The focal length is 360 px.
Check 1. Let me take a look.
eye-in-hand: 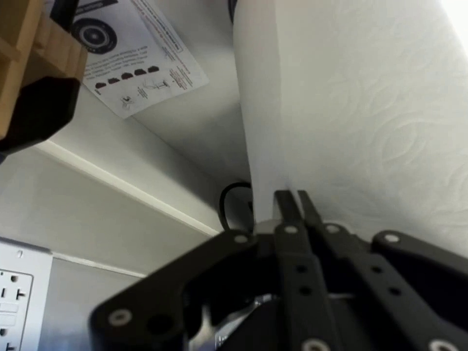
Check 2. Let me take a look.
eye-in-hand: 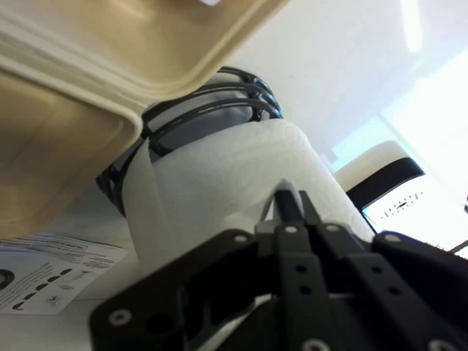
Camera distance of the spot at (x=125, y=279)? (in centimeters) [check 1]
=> approx. 41.4 cm
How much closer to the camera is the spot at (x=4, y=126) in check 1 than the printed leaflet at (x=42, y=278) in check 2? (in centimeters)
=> 18.3 cm
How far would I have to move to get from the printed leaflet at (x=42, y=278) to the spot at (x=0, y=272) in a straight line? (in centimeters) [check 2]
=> approx. 4.8 cm
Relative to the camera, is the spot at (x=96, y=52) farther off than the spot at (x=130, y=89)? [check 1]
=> no
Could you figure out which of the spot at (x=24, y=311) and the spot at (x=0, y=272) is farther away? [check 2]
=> the spot at (x=24, y=311)
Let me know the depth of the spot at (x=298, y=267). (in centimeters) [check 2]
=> approx. 9.8 cm
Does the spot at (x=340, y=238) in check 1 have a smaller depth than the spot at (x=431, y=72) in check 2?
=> yes
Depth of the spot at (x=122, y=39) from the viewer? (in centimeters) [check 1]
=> approx. 36.1 cm
